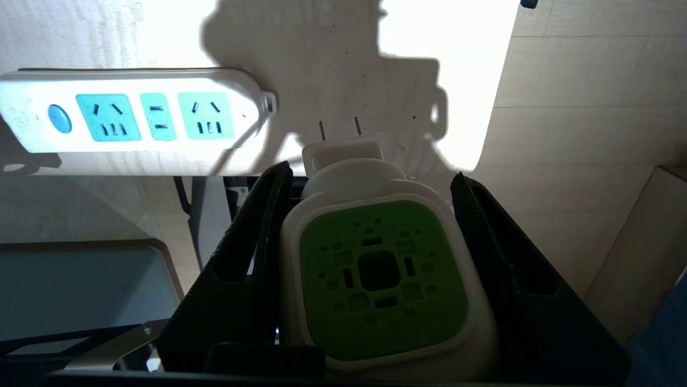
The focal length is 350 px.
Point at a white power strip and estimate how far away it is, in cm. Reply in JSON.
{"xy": [134, 112], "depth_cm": 25.6}
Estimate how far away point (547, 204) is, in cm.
124.0
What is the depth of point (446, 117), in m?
0.28
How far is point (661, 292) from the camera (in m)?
1.17
